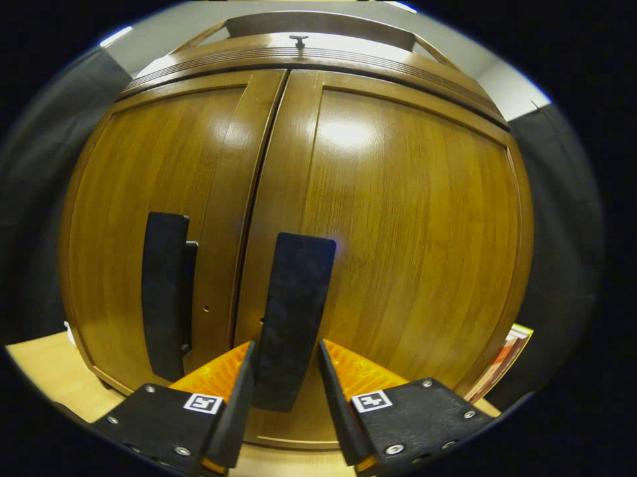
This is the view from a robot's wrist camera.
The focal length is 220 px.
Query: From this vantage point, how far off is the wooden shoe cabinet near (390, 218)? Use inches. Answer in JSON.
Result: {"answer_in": 5.1}
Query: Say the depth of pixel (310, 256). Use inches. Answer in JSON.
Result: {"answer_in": 4.1}
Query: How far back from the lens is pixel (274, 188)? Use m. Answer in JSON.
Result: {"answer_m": 0.126}
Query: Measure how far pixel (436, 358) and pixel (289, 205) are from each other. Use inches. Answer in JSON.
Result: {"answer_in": 6.8}
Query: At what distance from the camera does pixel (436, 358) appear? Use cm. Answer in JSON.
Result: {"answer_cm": 12.5}
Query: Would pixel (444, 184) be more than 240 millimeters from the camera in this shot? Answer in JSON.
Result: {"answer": false}
